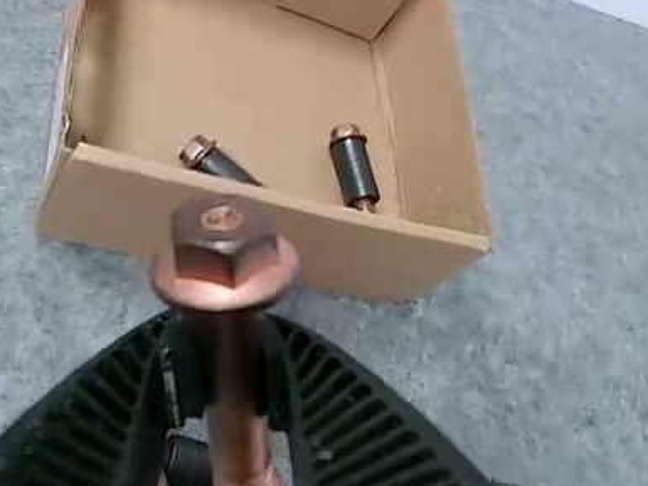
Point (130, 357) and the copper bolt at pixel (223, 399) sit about 0.7 inches from each other.
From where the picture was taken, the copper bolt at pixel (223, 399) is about 4.9 inches away.
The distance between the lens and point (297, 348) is 4.8 inches.
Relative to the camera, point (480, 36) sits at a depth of 21.0 inches.
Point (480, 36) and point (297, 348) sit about 18.0 inches from each other.
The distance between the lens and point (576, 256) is 18.0 inches.
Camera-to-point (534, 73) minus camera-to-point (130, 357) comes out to 16.7 inches.
